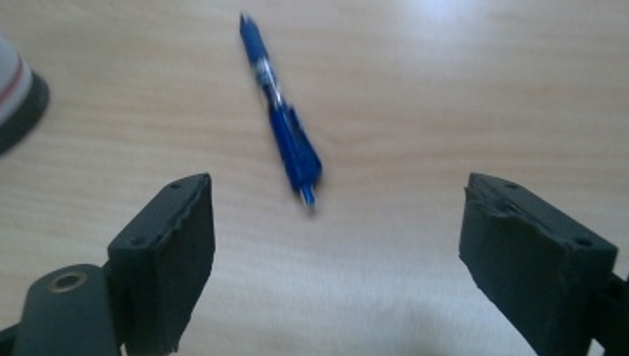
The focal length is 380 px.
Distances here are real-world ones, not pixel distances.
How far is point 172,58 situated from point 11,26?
0.15 m

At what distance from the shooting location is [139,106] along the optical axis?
0.21m

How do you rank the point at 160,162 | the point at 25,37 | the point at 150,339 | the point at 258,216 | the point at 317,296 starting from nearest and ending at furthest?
the point at 150,339
the point at 317,296
the point at 258,216
the point at 160,162
the point at 25,37

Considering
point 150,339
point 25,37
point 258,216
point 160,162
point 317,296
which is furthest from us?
point 25,37

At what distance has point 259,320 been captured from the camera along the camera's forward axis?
0.14 metres

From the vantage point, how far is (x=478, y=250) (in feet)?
0.30

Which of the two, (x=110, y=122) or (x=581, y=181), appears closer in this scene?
(x=581, y=181)

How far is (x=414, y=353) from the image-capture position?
13.1cm

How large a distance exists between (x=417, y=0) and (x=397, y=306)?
0.19 m

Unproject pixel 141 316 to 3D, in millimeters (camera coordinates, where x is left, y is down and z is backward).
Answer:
(31, 25, -67)

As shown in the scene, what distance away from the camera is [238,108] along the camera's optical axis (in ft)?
0.66

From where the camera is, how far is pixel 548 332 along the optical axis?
7.1cm

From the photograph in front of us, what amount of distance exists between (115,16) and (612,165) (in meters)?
0.31

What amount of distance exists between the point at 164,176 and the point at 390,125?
0.11 meters

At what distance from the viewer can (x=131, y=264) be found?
64 mm

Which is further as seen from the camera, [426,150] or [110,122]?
[110,122]

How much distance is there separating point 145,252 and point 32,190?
0.537 ft

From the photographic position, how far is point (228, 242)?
0.16 m

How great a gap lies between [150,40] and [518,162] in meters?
0.23

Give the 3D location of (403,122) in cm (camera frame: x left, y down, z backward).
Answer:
(-4.4, -2.7, -18.6)

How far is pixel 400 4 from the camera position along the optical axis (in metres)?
0.24

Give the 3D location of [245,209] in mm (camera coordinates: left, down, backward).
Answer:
(30, 14, -166)
